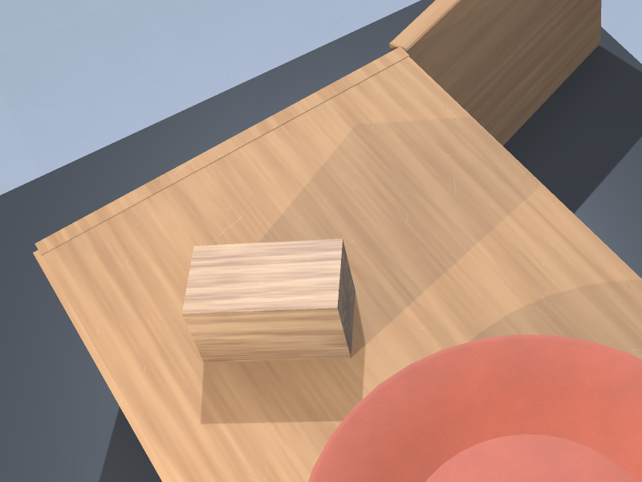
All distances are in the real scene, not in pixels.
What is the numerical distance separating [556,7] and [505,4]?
2.96 inches

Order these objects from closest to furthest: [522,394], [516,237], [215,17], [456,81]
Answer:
[522,394], [516,237], [456,81], [215,17]

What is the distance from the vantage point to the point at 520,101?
0.881 m

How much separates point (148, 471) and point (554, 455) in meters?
0.324

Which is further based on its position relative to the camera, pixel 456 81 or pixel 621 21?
pixel 621 21

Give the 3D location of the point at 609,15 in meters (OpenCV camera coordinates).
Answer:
(0.533, -0.416, 2.178)

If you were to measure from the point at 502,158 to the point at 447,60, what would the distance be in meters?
0.135

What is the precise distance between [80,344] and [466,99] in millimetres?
324

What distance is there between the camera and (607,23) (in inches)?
85.26

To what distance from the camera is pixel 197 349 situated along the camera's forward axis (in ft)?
2.014

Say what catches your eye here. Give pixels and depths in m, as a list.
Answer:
- block (270, 301): 0.570 m

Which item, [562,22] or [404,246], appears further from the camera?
[562,22]

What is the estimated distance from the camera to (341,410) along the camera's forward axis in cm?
57.6

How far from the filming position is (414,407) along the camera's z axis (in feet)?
1.812

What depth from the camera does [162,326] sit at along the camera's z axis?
0.627 metres

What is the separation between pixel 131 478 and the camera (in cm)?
76.9

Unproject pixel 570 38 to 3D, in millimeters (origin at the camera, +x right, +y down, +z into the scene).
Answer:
(191, -154, 899)

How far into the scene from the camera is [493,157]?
2.174 ft
